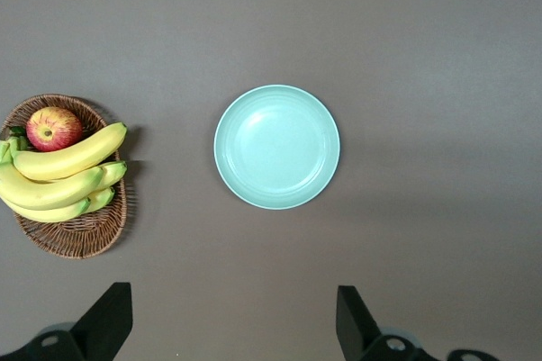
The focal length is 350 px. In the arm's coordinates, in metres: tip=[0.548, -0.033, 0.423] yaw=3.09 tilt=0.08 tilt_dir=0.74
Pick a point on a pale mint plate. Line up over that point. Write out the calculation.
Pale mint plate: at (276, 140)
Spot straight below the gripper: (265, 174)
Error right in the image ≈ 0.020 m
Error up in the image ≈ 0.055 m
Image right, in the arm's axes = (cos(yaw), sin(yaw)) = (cos(3.09), sin(3.09)) = (-0.999, 0.052)
Image up, in the arm's axes = (-sin(yaw), cos(yaw)) = (-0.052, -0.999)
Move = error right * image right + error up * image up = 0.020 * (-0.999, 0.052) + 0.055 * (-0.052, -0.999) = (-0.023, -0.054) m
New position = tip + move = (0.548, -0.033) + (-0.023, -0.054) = (0.525, -0.087) m
Distance to move = sqrt((-0.023)^2 + (-0.054)^2) = 0.059 m
Lined up to begin with (within 0.02 m)? 0.059 >= 0.02, so no
